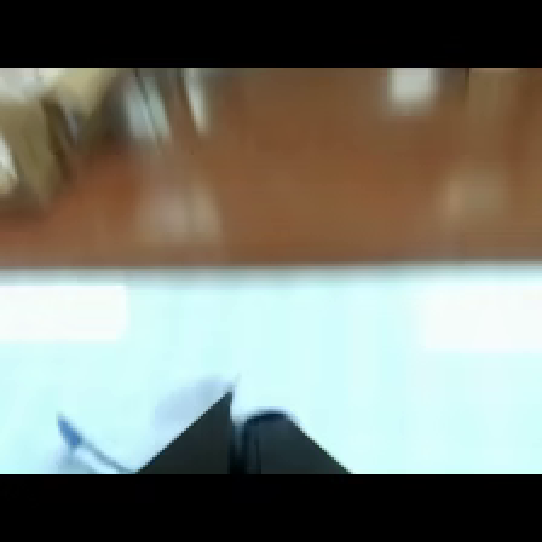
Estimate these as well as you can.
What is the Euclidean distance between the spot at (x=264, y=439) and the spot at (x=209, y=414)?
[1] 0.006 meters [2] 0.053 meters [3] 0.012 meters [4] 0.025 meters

[4]

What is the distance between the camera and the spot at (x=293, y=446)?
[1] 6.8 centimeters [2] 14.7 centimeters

[2]

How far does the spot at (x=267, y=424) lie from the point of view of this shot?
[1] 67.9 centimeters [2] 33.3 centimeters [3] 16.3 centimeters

[3]

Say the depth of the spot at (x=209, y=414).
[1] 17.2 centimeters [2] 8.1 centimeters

[1]

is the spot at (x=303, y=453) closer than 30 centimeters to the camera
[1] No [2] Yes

[2]

